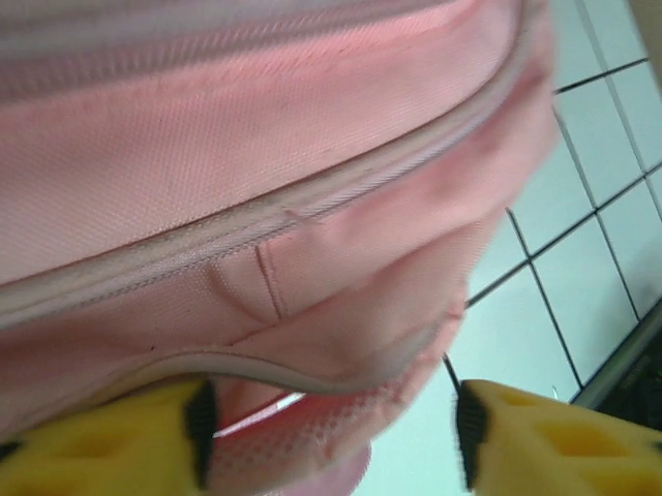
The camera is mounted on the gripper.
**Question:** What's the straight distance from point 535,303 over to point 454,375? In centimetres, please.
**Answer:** About 8.5 centimetres apart.

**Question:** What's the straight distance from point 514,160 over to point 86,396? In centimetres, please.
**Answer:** About 12.2 centimetres apart.

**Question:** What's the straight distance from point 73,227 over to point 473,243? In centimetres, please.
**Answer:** About 9.6 centimetres apart.

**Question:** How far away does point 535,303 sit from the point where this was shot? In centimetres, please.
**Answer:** Estimated at 27.2 centimetres.

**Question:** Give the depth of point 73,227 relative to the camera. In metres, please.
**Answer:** About 0.069 metres.

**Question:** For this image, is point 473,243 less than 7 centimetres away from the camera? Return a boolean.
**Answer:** False

